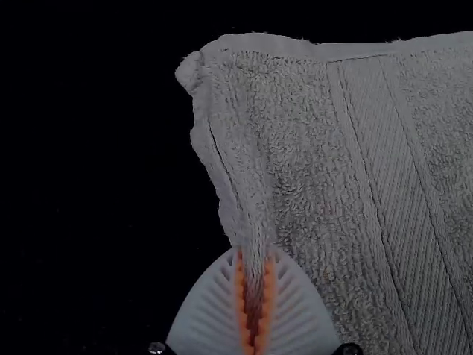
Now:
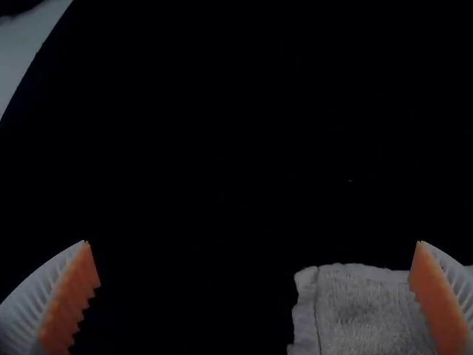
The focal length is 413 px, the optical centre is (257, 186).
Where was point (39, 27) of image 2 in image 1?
out of view
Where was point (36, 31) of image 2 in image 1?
out of view
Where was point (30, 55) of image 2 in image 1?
out of view
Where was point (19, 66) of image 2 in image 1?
out of view
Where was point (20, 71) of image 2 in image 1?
out of view
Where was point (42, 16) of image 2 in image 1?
out of view
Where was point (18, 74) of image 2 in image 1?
out of view
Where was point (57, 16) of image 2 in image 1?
out of view
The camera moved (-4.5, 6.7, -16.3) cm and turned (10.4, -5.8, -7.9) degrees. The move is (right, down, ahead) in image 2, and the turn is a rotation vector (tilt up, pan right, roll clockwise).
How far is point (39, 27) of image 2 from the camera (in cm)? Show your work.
Same point in image 1: out of view, so can't triangulate
Estimated depth: about 49.5 cm
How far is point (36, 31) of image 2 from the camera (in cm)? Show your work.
Same point in image 1: out of view, so can't triangulate
Estimated depth: about 48.7 cm
